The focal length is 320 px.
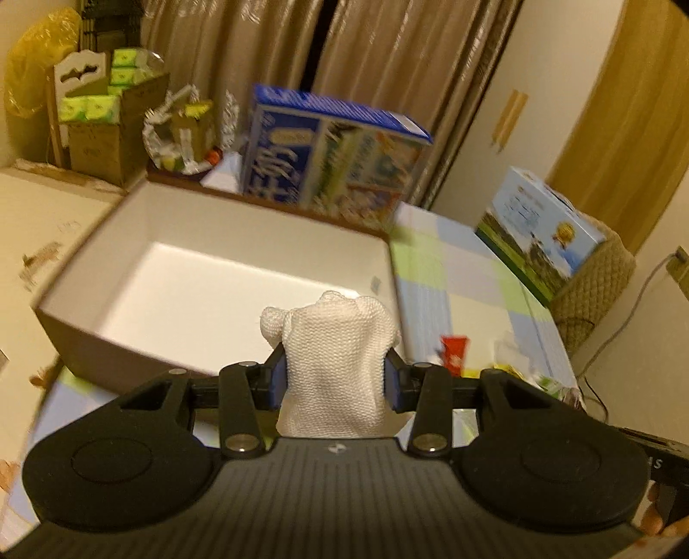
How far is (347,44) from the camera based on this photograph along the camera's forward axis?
119.9 cm

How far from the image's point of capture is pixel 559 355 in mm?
518

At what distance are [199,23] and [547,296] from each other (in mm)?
1846

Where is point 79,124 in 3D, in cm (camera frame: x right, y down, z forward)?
(-89.6, -51.3, 75.3)

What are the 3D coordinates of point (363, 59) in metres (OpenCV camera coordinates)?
(0.126, -1.001, 1.266)

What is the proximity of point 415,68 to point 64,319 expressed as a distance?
62.37 inches

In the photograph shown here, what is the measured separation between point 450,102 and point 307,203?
1.159 meters

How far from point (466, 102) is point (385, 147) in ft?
3.741

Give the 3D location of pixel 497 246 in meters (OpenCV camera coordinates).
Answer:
(0.393, -0.064, 0.717)

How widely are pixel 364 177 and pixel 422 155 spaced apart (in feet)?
0.341

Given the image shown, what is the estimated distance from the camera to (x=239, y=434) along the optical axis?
0.206ft

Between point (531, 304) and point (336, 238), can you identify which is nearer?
point (336, 238)

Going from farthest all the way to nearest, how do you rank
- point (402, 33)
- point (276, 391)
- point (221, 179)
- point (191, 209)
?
point (402, 33)
point (221, 179)
point (191, 209)
point (276, 391)

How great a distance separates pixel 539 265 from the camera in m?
0.624

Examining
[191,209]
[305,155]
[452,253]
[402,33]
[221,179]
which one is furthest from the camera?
[402,33]

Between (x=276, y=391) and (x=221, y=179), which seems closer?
(x=276, y=391)

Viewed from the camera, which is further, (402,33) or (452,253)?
(402,33)

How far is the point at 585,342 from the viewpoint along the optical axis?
0.886 m

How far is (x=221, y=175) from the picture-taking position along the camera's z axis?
615 mm

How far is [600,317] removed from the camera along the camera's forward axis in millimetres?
821

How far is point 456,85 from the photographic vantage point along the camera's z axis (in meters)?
1.205

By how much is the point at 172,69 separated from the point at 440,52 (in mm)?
1362

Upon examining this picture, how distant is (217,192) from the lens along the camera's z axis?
37.7 centimetres
